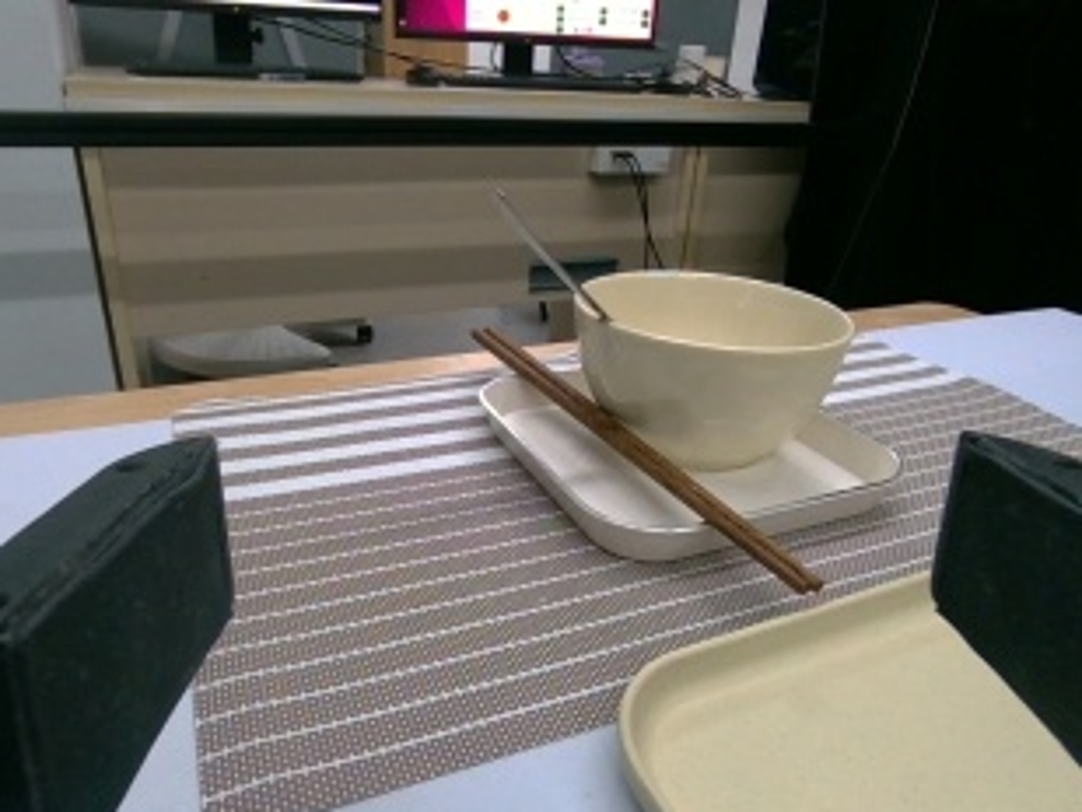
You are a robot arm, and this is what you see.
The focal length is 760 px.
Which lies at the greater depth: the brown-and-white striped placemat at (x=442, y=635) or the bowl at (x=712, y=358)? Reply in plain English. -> Checking the brown-and-white striped placemat at (x=442, y=635) against the bowl at (x=712, y=358), the farther from the camera turns out to be the bowl.
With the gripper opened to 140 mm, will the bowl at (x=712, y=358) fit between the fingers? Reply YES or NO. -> YES
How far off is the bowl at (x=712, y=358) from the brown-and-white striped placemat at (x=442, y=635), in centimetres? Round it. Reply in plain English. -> The distance separating the brown-and-white striped placemat at (x=442, y=635) and the bowl at (x=712, y=358) is roughly 14 cm.
